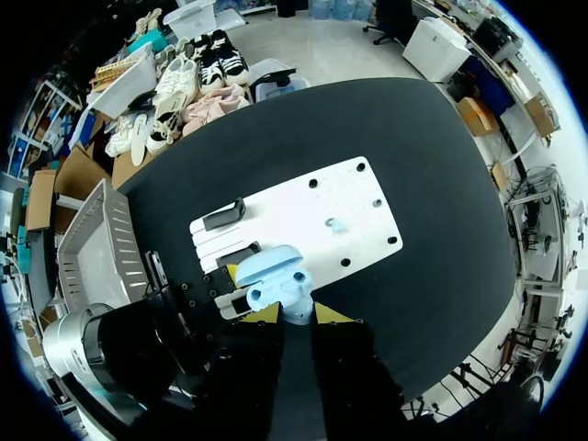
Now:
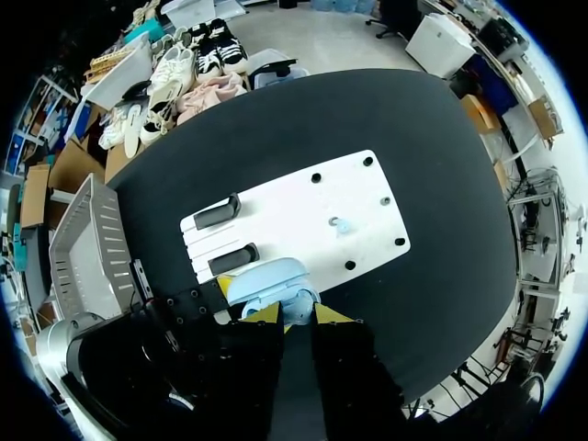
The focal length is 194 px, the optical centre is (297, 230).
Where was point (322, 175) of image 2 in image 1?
[319, 180]
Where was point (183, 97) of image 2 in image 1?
[188, 108]
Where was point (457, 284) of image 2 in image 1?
[453, 281]
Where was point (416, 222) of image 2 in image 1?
[408, 222]
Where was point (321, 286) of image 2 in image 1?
[318, 281]
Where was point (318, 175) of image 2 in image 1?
[315, 181]
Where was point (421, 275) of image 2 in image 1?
[415, 272]
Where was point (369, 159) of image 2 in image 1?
[362, 165]
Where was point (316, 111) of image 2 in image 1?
[313, 122]
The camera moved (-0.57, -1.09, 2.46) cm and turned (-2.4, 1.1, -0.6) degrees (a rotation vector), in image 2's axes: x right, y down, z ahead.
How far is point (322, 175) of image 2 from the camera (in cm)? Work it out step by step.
In image 1: (319, 180)
Lens distortion: small
With the camera's turn undone = (319, 180) rotated by (2.4, -1.1, 0.6) degrees = (316, 172)
Parallax in x = 316 - 322 = -6 px, too small to triangulate
Depth by eye ≈ 24.9 cm
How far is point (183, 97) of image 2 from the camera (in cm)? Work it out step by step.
In image 1: (188, 108)
Lens distortion: too large to triangulate
Depth by eye ≈ 45.0 cm
